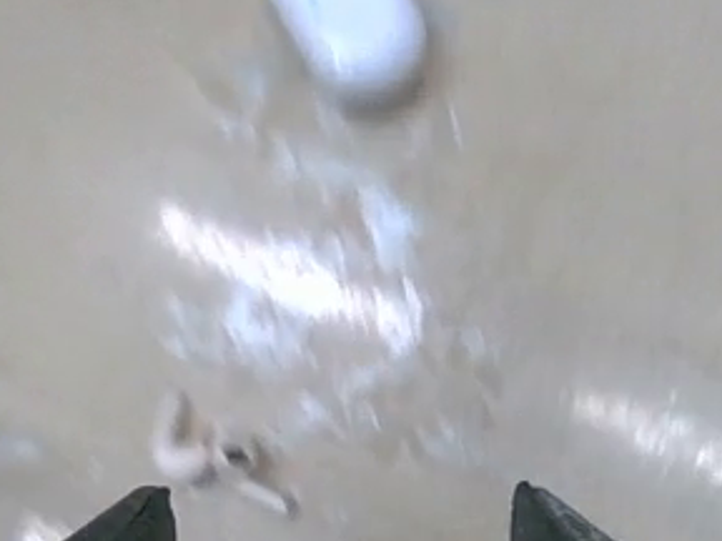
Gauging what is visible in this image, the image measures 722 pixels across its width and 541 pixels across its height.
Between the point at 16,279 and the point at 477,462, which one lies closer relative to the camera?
the point at 477,462

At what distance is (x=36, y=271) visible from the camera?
0.347 metres

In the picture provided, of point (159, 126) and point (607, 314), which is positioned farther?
point (159, 126)

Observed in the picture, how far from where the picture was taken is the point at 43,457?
12.86 inches

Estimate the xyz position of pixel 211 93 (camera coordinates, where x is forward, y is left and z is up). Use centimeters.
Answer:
(35.0, 5.2, 6.0)

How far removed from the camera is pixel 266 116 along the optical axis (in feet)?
1.121

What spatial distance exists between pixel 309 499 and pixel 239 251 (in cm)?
8.6

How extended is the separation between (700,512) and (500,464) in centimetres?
5.8

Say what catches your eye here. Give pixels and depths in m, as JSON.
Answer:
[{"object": "white oval pebble", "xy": [347, 6], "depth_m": 0.318}]

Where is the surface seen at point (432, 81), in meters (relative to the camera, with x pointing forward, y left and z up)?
(0.330, -0.023, 0.061)

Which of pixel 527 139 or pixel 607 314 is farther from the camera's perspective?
pixel 527 139

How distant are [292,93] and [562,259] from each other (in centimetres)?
10.8

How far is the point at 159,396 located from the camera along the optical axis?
12.69 inches

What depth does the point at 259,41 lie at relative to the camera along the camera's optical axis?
1.151 ft

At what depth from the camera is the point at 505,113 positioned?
0.321 metres

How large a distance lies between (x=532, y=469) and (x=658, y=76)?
12.7 cm

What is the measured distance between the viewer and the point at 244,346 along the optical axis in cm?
32.0

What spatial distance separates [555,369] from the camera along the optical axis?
0.294 meters
